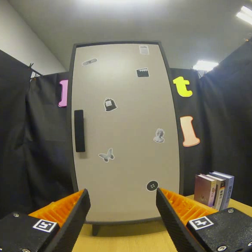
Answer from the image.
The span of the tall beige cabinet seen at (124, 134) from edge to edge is thirteen inches.
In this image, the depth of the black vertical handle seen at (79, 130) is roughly sixteen inches.
